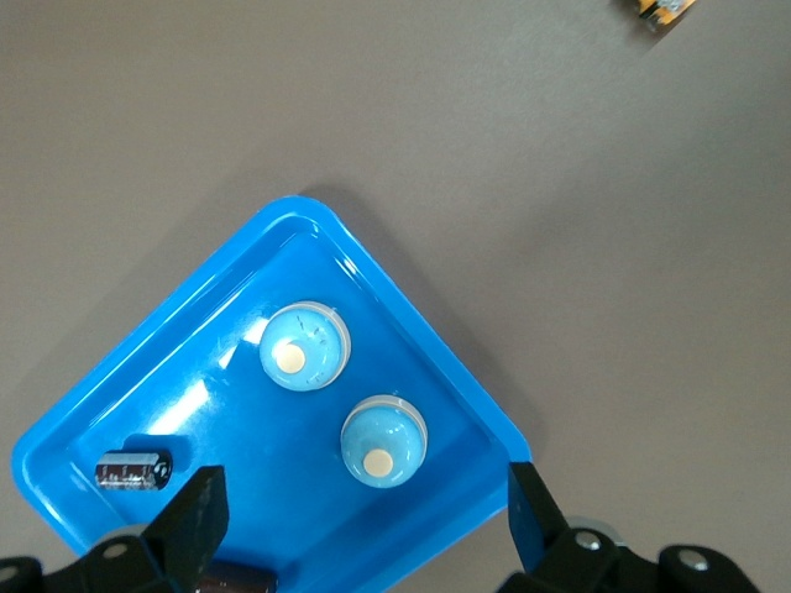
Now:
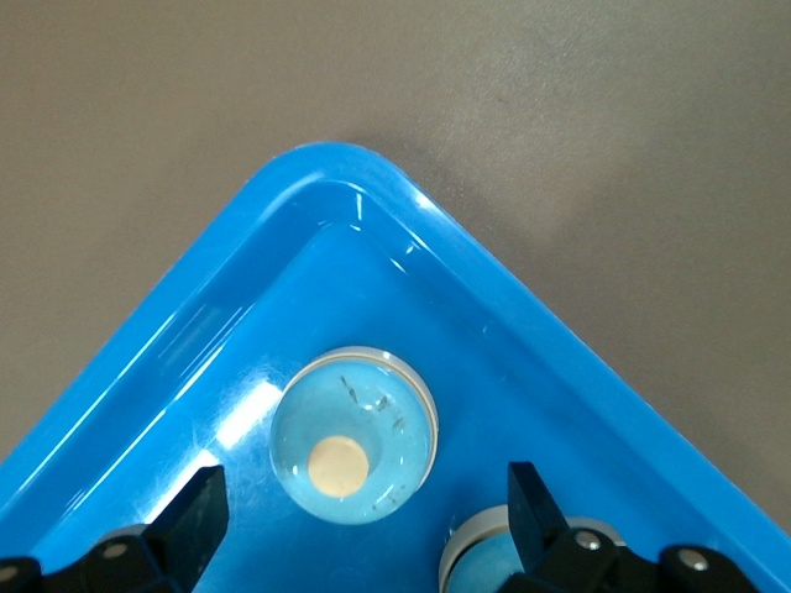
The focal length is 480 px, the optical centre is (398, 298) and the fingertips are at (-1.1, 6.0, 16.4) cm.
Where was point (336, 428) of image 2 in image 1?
[291, 341]
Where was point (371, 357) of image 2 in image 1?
[315, 308]
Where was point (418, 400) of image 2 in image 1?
[337, 331]
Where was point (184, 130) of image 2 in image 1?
[224, 169]
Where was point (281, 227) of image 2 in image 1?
[273, 236]
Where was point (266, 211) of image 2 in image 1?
[265, 229]
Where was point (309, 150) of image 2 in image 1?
[290, 199]
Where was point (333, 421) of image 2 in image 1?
[290, 337]
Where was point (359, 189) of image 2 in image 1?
[315, 222]
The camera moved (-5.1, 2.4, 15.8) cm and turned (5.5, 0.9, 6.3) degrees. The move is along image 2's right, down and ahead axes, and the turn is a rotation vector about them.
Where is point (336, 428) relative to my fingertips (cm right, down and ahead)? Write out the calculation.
Same point in image 1: (291, 341)
Lens distortion: small
Without the rotation = (291, 341) rotated by (-5.5, -0.9, -6.3) degrees = (289, 400)
Shift in x = 289 - 336 = -47 px
Pixels from centre = 289 - 398 = -109 px
Depth = (focal length * move right - pixels from centre * move ahead) / shift = (480 * (-5.1) - (-109) * 15.8) / (-47) = (-2448 - (-1722.2)) / (-47) = -725.8 / (-47) = 15.4 cm
Right of the camera = (x - centre x) * depth / focal length = (336 - 398) * 15.4 / 480 = -2.0 cm
Down from the camera = (y - centre y) * depth / focal length = (428 - 298) * 15.4 / 480 = 4.2 cm
Offset = (right, down, depth) - fingertips = (-2.0, 4.2, 15.4) - (-1.1, 6.0, 16.4) = (-0.9, -1.8, -1.0) cm
Would closing now pinch that exact spot? no
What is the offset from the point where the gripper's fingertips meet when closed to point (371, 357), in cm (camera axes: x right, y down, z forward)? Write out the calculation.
Same point in image 1: (315, 308)
Lens distortion: small
Without the rotation = (315, 308) rotated by (-5.5, -0.9, -6.3) degrees = (311, 364)
Shift in x = 311 - 371 = -60 px
Pixels from centre = 311 - 398 = -87 px
Depth = (focal length * move right - pixels from centre * move ahead) / shift = (480 * (-5.1) - (-87) * 15.8) / (-60) = (-2448 - (-1374.6)) / (-60) = -1073.4 / (-60) = 17.9 cm
Right of the camera = (x - centre x) * depth / focal length = (371 - 398) * 17.9 / 480 = -1.0 cm
Down from the camera = (y - centre y) * depth / focal length = (357 - 298) * 17.9 / 480 = 2.2 cm
Offset = (right, down, depth) - fingertips = (-1.0, 2.2, 17.9) - (-1.1, 6.0, 16.4) = (0.1, -3.8, 1.5) cm
Would closing now pinch that exact spot? no
